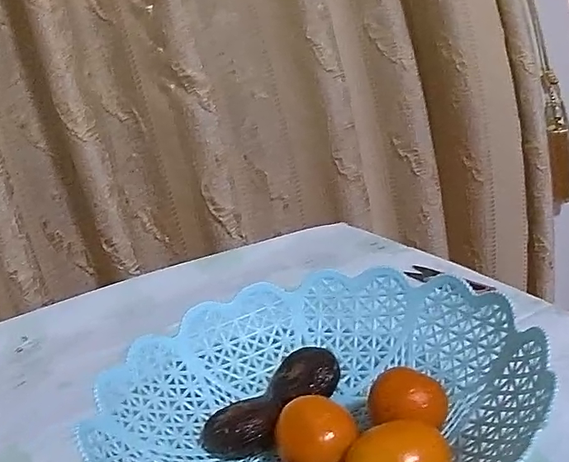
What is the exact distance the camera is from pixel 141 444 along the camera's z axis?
22.4 centimetres

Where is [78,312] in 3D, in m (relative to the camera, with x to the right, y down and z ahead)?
(-0.209, 0.078, 0.484)

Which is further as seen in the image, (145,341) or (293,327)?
(293,327)

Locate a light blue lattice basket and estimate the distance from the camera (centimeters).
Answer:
[492,343], 24.0 centimeters

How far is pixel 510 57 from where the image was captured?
87.9cm

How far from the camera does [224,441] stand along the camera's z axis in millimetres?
231

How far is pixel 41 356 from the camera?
0.421m

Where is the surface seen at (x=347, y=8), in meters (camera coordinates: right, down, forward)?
(0.114, -0.388, 0.814)

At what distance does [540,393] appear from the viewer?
0.580 feet

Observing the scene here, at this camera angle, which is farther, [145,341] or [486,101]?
[486,101]

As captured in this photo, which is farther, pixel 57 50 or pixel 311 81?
pixel 311 81

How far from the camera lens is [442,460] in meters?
0.182

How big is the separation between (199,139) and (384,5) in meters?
0.400

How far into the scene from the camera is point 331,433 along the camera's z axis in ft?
0.676

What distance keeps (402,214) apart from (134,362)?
2.372 feet

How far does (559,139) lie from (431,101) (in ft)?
1.556

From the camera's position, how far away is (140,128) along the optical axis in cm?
76.7

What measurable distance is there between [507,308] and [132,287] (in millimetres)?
388
